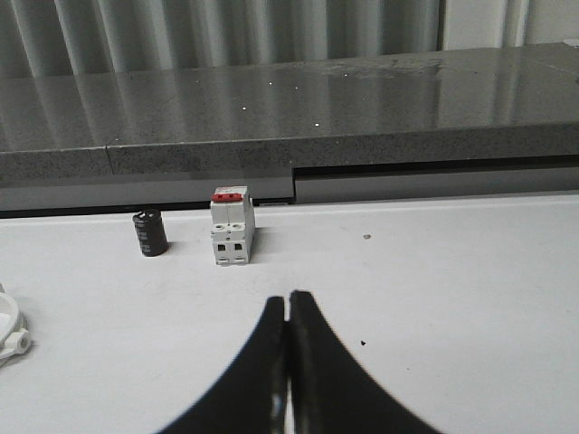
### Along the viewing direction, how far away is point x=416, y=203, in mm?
574 millimetres

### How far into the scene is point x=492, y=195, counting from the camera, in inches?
22.8 inches

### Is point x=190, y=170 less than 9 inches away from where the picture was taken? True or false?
false

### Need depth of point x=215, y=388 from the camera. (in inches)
2.9 inches

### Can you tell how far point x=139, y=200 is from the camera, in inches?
24.0 inches

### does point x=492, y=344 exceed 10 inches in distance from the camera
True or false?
true

